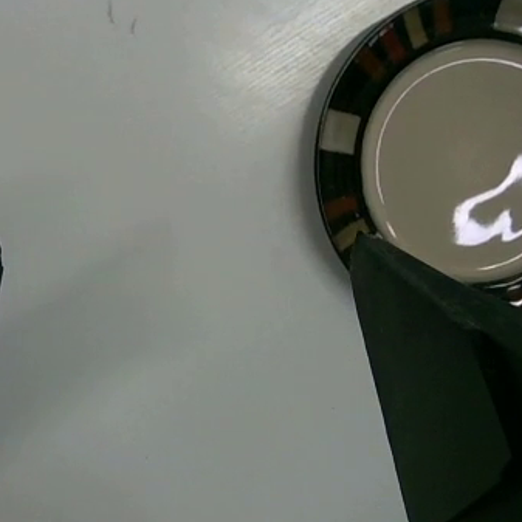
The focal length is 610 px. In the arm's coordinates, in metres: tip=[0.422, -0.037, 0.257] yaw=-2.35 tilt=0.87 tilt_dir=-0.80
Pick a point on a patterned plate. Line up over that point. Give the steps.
Patterned plate: at (490, 36)
Going straight down, the gripper lands at: (180, 199)
Error right in the image ≈ 0.198 m
Error up in the image ≈ 0.103 m
Image right, in the arm's axes = (cos(yaw), sin(yaw)) = (cos(-2.35), sin(-2.35)) = (-0.703, -0.711)
Image up, in the arm's axes = (-sin(yaw), cos(yaw)) = (0.711, -0.703)
Move = error right × image right + error up × image up = 0.198 × (-0.703, -0.711) + 0.103 × (0.711, -0.703) = (-0.066, -0.213) m
Target = tip + move = (0.422, -0.037) + (-0.066, -0.213) = (0.356, -0.250) m
Length of the move = √((-0.066)² + (-0.213)²) = 0.223 m
Lined up already (within 0.02 m)? 0.223 ≥ 0.02, so no
